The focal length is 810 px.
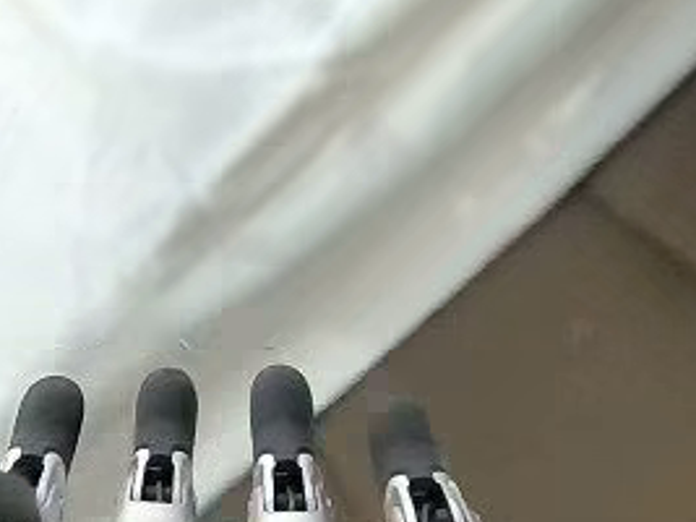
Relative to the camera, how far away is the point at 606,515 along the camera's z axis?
425 millimetres

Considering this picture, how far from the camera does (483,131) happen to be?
1.494ft

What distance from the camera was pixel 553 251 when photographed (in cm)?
47.5

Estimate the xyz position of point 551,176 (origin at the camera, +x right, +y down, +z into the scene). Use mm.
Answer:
(104, -46, 480)

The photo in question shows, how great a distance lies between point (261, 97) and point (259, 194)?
50mm

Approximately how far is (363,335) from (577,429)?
118mm

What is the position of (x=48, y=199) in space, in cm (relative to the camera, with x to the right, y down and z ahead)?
(-17.3, -3.7, 45.4)

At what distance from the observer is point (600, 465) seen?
16.99 inches

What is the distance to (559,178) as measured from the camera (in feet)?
1.581

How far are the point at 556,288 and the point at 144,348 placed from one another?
22.1cm

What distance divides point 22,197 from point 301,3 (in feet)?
0.659

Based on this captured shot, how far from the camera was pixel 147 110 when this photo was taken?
1.431ft

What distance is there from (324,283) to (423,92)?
0.380 ft

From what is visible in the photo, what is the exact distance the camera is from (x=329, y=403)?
1.652ft

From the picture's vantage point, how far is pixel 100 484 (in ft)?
1.616

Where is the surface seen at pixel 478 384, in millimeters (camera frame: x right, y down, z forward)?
(66, 66, 468)

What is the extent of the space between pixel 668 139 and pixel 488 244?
3.85 inches

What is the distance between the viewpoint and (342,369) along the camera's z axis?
49.7cm
